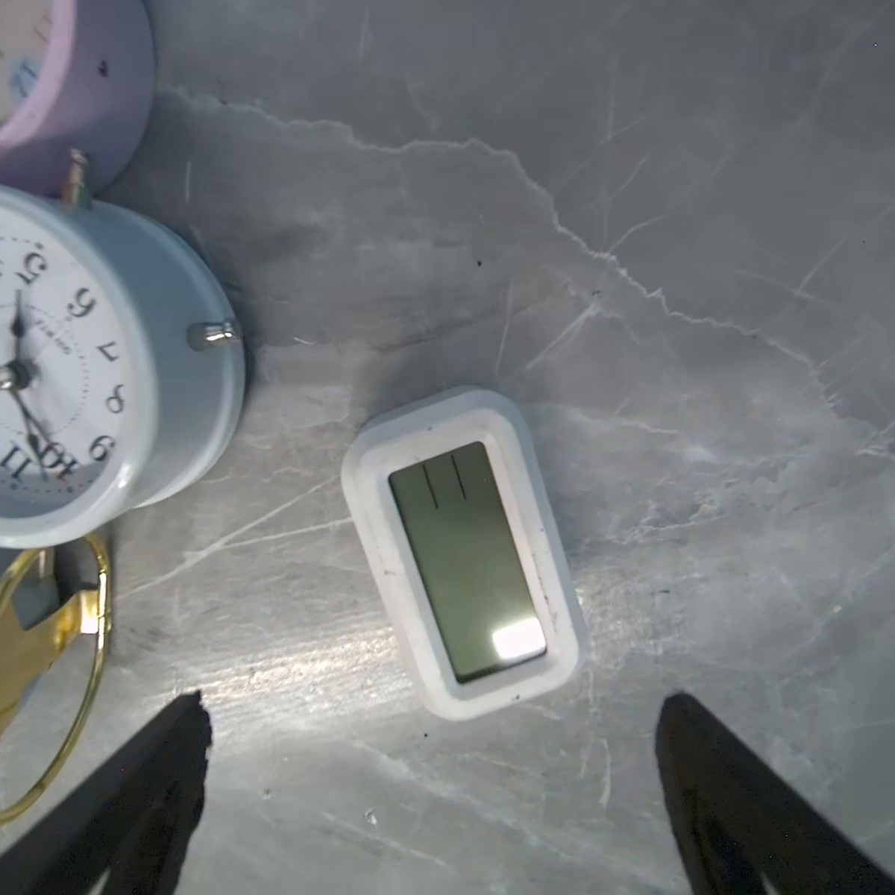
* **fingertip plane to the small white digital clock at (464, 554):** 53 millimetres
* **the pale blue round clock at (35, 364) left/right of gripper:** left
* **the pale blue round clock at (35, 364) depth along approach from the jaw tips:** 57 millimetres
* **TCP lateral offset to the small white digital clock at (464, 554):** right 8 millimetres
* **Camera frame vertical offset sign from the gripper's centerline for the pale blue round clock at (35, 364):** up
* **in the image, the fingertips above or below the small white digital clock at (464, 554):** below
